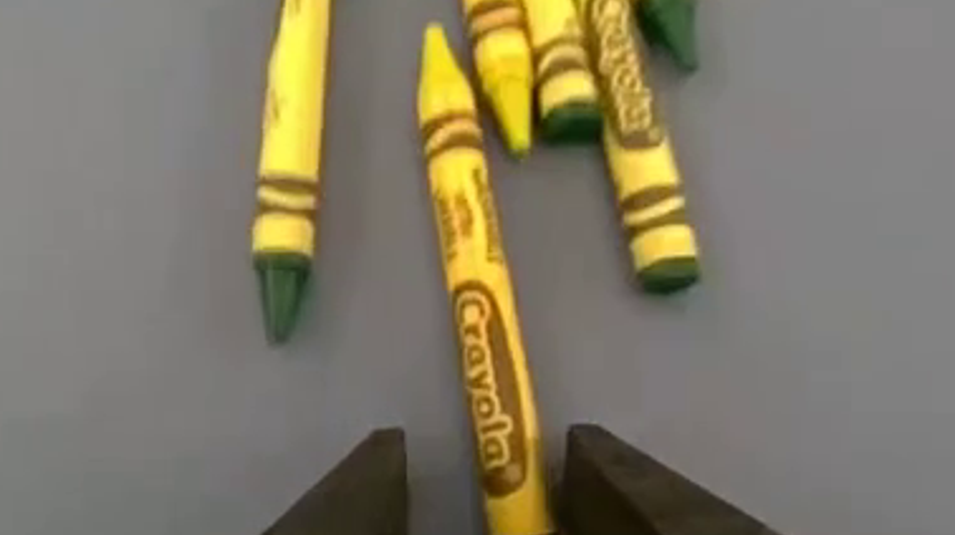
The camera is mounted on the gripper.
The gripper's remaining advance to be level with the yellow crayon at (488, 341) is 8mm.
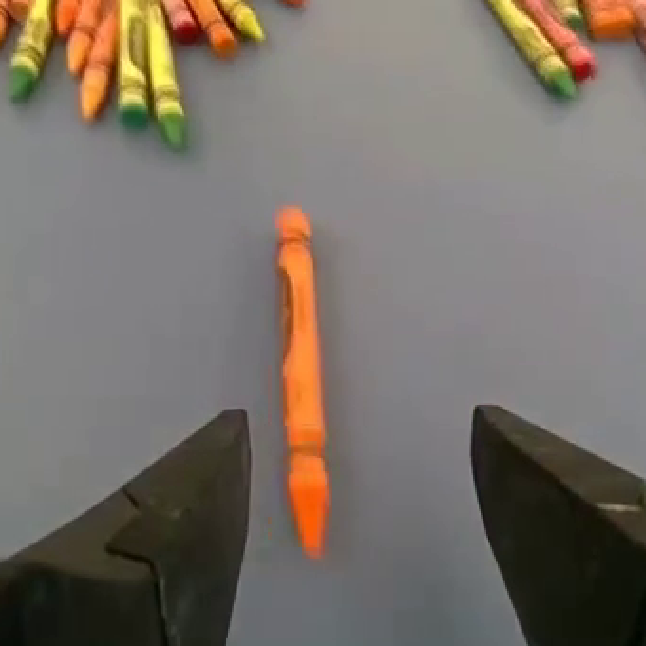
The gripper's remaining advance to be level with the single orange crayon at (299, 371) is 38mm.
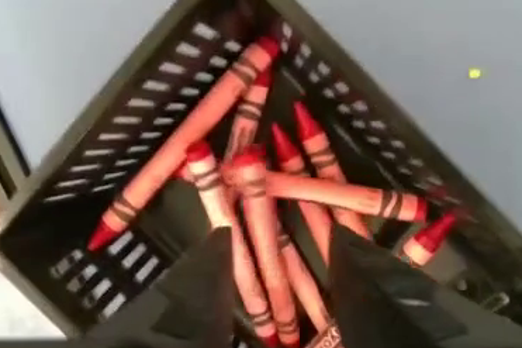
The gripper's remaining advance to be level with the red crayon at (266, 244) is 43mm.
